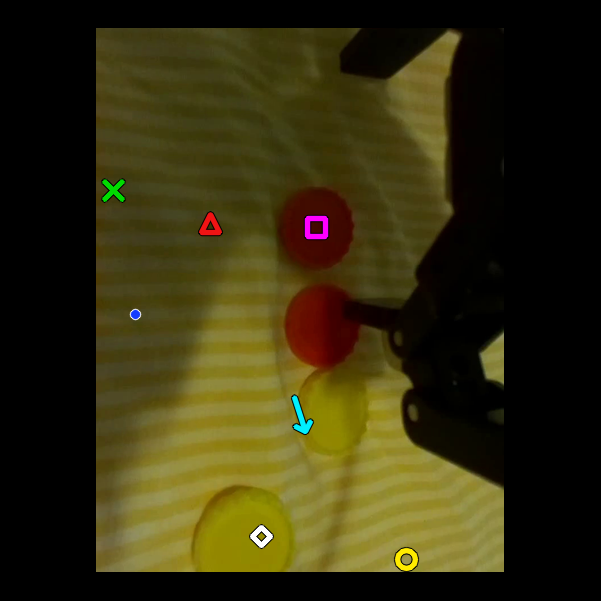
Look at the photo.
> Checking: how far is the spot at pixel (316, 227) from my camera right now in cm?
15.0
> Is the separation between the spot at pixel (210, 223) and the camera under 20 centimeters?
yes
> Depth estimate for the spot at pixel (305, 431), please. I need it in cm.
15.6
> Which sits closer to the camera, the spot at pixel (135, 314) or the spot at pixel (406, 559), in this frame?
spot at pixel (135, 314)
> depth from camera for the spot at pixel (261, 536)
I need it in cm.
14.4
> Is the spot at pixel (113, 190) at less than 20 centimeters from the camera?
yes
